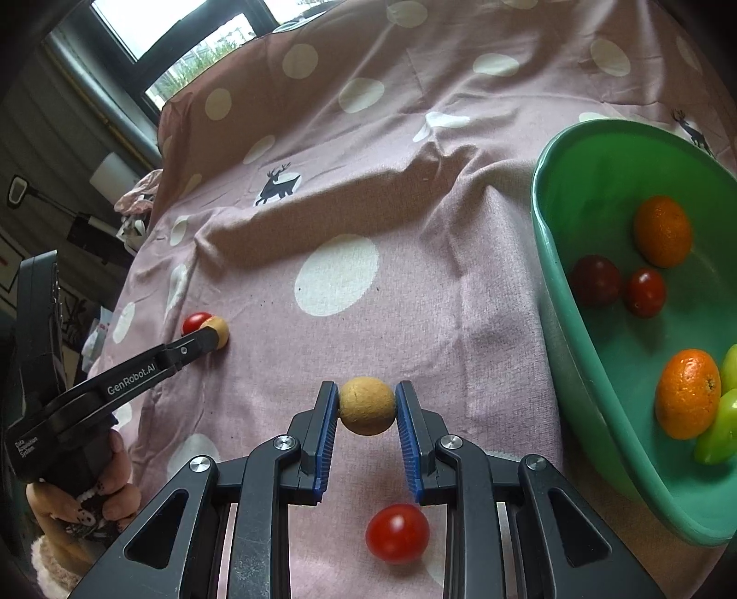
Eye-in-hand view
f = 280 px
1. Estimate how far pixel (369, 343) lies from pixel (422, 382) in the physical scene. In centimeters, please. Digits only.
4.2
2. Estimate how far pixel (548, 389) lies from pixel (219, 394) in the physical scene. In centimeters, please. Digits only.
21.5
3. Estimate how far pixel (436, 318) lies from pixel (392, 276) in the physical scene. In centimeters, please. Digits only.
4.7
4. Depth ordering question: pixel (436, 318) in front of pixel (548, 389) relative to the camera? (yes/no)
No
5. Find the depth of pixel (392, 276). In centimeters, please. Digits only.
18.5
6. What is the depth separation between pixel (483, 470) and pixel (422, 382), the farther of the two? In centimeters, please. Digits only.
7.5
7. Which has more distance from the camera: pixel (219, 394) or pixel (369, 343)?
pixel (219, 394)
